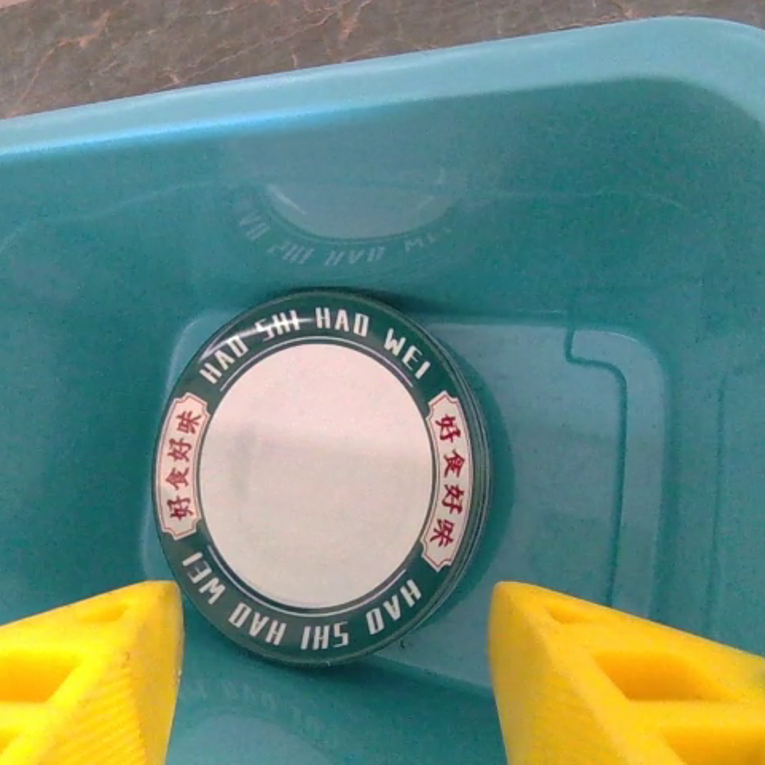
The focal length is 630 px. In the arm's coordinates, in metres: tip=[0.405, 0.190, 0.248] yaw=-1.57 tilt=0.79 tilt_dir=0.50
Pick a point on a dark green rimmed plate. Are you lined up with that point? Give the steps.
Dark green rimmed plate: pixel (319, 472)
Where the gripper would land if lowered vertically: (548, 547)
Error right in the picture ~ -0.107 m
Error up in the picture ~ 0.036 m
Picture right, in the arm's axes = (cos(yaw), sin(yaw)) = (cos(-1.57), sin(-1.57)) = (0.001, -1.000)
Picture up, in the arm's axes = (-sin(yaw), cos(yaw)) = (1.000, 0.001)
Move = error right * picture right + error up * picture up = -0.107 * (0.001, -1.000) + 0.036 * (1.000, 0.001) = (0.036, 0.107) m
Goal = tip + move = (0.405, 0.190) + (0.036, 0.107) = (0.441, 0.297) m
Distance to move = sqrt(0.036**2 + 0.107**2) = 0.113 m
Lined up (within 0.02 m)? 0.113 >= 0.02, so no
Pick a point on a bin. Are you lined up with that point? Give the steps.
Bin: pixel (10, 367)
Where the gripper would land if lowered vertically: (548, 547)
Error right in the picture ~ -0.230 m
Error up in the picture ~ 0.085 m
Picture right, in the arm's axes = (cos(yaw), sin(yaw)) = (cos(-1.57), sin(-1.57)) = (0.001, -1.000)
Picture up, in the arm's axes = (-sin(yaw), cos(yaw)) = (1.000, 0.001)
Move = error right * picture right + error up * picture up = -0.230 * (0.001, -1.000) + 0.085 * (1.000, 0.001) = (0.085, 0.230) m
Goal = tip + move = (0.405, 0.190) + (0.085, 0.230) = (0.490, 0.420) m
Distance to move = sqrt(0.085**2 + 0.230**2) = 0.245 m
Lined up (within 0.02 m)? 0.245 >= 0.02, so no
